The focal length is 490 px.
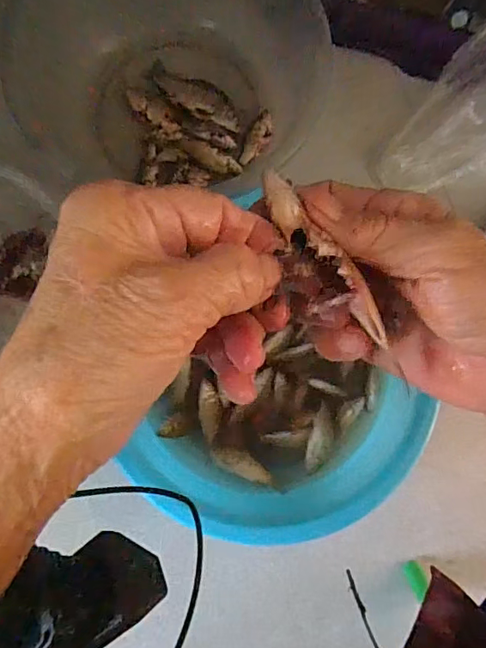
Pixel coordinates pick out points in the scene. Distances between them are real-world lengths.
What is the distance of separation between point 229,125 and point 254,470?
0.472m

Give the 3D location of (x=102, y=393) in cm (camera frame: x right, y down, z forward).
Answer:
(-4.2, 2.1, 14.6)

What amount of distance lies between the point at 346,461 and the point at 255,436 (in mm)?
114

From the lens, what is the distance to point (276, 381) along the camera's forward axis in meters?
0.616

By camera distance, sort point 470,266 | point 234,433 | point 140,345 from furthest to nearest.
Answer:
1. point 234,433
2. point 470,266
3. point 140,345

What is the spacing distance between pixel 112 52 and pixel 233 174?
0.250 m

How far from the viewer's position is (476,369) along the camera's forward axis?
0.198 metres

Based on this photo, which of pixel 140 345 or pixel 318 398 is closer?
pixel 140 345

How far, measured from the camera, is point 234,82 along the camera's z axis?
2.350 feet

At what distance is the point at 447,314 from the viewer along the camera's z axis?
0.191 metres

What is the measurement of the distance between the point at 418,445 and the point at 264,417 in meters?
0.184

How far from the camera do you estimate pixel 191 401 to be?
61.3 cm

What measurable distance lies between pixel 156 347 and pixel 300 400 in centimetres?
48.5

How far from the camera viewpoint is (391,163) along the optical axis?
27.73 inches

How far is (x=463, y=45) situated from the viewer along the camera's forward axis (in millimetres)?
685

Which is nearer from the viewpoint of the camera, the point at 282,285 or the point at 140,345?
the point at 140,345

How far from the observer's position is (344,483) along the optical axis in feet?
1.825

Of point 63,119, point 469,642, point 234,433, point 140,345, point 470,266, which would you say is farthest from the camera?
point 63,119

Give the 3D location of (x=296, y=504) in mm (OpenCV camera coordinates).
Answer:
(63, 210, 569)

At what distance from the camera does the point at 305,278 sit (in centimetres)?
19.5

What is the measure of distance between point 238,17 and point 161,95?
15.7cm

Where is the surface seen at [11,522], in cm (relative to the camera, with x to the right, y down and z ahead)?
(-7.3, 6.2, 15.4)
